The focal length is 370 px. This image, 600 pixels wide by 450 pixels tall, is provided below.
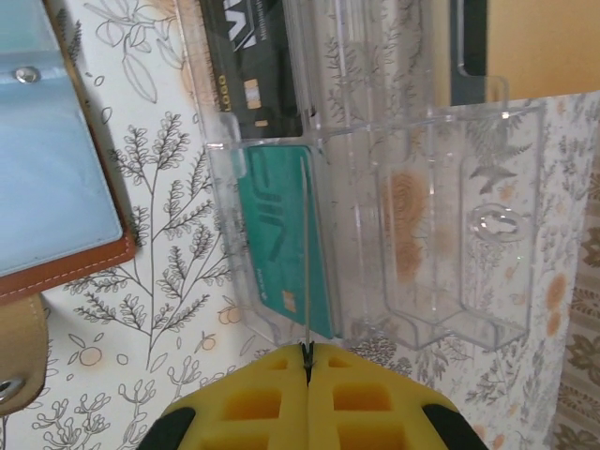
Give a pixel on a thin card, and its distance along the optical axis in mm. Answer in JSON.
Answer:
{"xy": [304, 253], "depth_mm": 156}

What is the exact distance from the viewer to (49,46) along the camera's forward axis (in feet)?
0.416

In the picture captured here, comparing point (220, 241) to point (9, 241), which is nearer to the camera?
point (9, 241)

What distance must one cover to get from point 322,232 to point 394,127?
114 mm

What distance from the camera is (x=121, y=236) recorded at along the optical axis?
155 millimetres

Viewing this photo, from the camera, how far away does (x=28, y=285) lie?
14.1 centimetres

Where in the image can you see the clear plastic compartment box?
(450, 234)

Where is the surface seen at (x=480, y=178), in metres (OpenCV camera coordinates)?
(0.138, -0.036, 0.282)

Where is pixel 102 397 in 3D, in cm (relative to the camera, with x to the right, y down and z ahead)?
(-9.5, 8.2, 17.1)

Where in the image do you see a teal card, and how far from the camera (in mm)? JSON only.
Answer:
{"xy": [272, 234], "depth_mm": 170}

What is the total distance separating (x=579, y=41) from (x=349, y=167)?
120 mm

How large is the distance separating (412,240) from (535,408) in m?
0.332

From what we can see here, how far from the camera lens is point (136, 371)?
177 mm

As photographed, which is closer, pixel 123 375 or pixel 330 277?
pixel 330 277

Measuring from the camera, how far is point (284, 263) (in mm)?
170

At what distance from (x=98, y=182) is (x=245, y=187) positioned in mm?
61

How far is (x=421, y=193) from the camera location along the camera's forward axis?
0.825ft

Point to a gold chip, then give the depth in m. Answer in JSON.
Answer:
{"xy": [252, 94], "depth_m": 0.146}

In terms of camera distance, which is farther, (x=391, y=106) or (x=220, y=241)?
(x=391, y=106)

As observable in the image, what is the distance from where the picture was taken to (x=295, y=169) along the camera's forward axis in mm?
142

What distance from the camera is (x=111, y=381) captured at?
17.2cm
